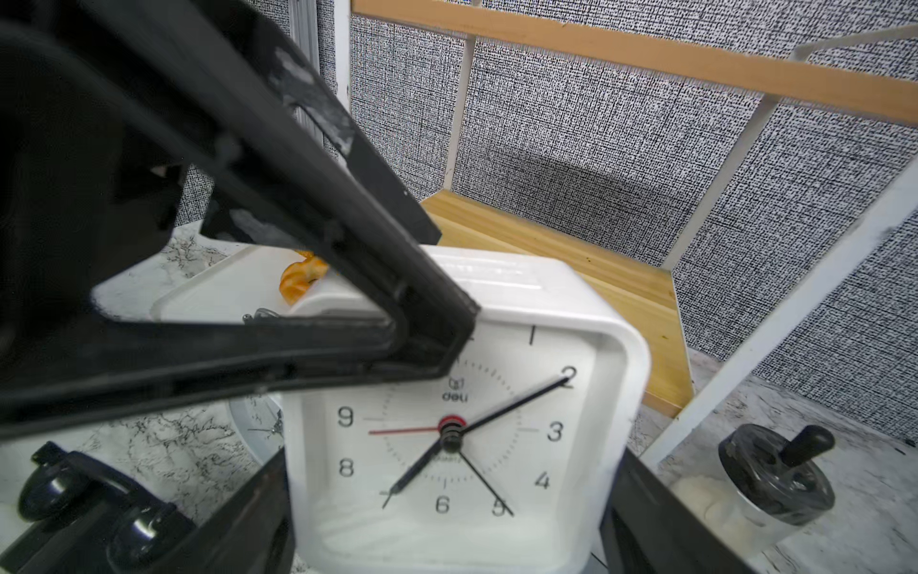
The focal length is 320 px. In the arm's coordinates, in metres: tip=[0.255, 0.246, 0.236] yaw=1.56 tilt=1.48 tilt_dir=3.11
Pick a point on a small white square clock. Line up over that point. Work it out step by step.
Small white square clock: at (489, 489)
Spot straight below the gripper: (449, 461)
Gap right in the image ≈ 0.009 m
Gap up in the image ≈ -0.009 m
Image right, in the arm's axes = (cos(yaw), sin(yaw)) = (cos(1.56), sin(1.56)) = (0.011, 1.000)
Image up, in the arm's axes = (-sin(yaw), cos(yaw)) = (-1.000, 0.011)
Move = gap right · image right + gap up · image up = 0.009 · (0.011, 1.000) + (-0.009) · (-1.000, 0.011) = (0.009, 0.009) m
New position = tip + move = (0.255, 0.246) + (0.009, 0.009) = (0.264, 0.255) m
Distance to move = √(0.009² + 0.009²) = 0.013 m
Lined up to begin with (within 0.02 m)? 0.013 < 0.02, so yes
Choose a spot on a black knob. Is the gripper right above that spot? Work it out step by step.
Black knob: at (814, 441)
Spot straight below the gripper: (449, 461)
Gap right in the image ≈ 0.280 m
Gap up in the image ≈ 0.087 m
Image right, in the arm's axes = (cos(yaw), sin(yaw)) = (cos(1.56), sin(1.56)) = (0.011, 1.000)
Image up, in the arm's axes = (-sin(yaw), cos(yaw)) = (-1.000, 0.011)
Move = gap right · image right + gap up · image up = 0.280 · (0.011, 1.000) + 0.087 · (-1.000, 0.011) = (-0.084, 0.281) m
New position = tip + move = (0.255, 0.246) + (-0.084, 0.281) = (0.171, 0.527) m
Distance to move = √((-0.084)² + 0.281²) = 0.293 m
Lined up (within 0.02 m)? 0.293 ≥ 0.02, so no
